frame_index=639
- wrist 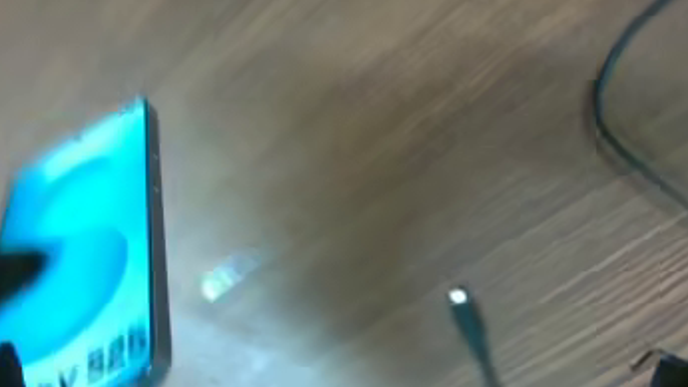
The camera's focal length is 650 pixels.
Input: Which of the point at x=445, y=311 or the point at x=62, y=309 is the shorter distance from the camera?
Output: point at x=62, y=309
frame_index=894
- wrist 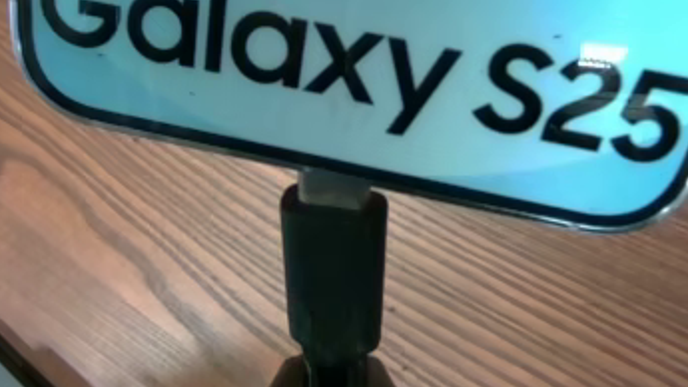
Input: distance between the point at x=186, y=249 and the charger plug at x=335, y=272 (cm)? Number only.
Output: 36.2
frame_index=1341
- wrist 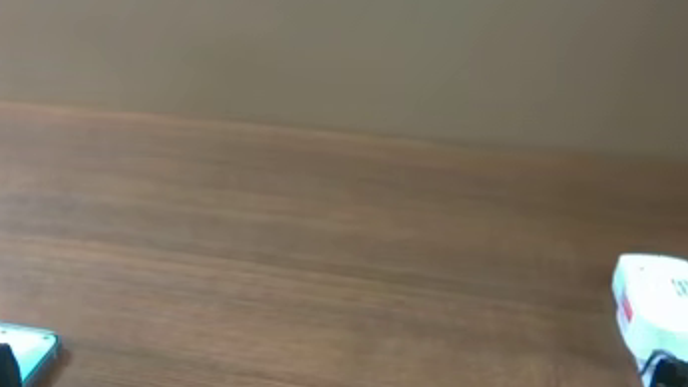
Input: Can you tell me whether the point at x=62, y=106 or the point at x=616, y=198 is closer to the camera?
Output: point at x=616, y=198
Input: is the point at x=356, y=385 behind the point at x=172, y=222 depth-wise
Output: no
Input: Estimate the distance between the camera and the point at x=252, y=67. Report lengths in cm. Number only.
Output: 63.0
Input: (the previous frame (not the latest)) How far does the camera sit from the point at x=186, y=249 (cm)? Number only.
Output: 42.7
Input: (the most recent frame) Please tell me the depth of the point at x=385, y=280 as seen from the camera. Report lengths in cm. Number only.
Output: 43.4
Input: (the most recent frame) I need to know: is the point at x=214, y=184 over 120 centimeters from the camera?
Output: no
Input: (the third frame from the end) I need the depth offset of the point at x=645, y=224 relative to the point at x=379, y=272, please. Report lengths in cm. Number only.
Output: -6.0
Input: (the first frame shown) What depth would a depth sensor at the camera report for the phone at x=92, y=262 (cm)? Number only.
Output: 20.7
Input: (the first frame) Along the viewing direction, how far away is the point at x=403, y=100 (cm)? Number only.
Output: 40.9
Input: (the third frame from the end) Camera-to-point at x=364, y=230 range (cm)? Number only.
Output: 41.8
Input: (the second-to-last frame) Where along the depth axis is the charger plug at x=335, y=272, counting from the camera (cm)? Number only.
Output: 8.1
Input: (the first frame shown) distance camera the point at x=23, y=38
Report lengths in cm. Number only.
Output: 55.0
